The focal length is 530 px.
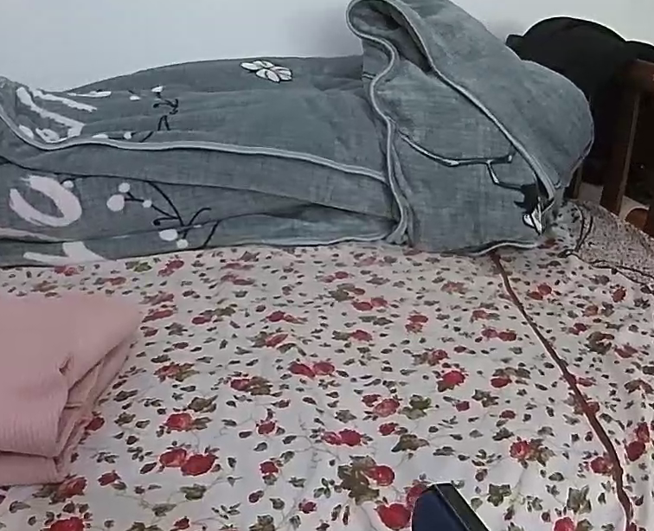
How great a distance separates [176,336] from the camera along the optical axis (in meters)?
0.496

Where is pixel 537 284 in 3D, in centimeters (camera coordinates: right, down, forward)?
(27.8, 1.8, 66.1)

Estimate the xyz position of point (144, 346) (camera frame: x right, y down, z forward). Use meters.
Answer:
(-0.170, 0.075, 0.477)

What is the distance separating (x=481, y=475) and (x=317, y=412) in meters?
0.131

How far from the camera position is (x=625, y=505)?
1.064 feet

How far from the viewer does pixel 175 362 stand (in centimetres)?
45.5

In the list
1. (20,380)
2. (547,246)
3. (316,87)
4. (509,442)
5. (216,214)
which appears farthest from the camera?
(316,87)

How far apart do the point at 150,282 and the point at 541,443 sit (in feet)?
1.488

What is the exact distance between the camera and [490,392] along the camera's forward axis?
0.435 metres

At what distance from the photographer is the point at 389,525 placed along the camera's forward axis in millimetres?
296

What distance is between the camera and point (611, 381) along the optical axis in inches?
18.14

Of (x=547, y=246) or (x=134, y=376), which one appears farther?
(x=547, y=246)

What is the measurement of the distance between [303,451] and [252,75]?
0.688 meters

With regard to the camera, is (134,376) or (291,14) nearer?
(134,376)

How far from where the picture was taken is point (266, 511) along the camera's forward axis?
30.5 centimetres

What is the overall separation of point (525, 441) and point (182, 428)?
26.2 centimetres

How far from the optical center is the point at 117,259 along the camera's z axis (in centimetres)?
64.5

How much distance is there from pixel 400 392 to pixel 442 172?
35.2cm

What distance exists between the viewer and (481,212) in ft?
2.244

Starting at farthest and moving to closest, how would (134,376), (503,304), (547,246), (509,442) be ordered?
1. (547,246)
2. (503,304)
3. (134,376)
4. (509,442)

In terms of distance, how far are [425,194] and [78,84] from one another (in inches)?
25.36

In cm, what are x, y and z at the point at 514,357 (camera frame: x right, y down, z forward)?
(18.4, 8.2, 49.0)

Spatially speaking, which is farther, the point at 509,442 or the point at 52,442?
the point at 509,442
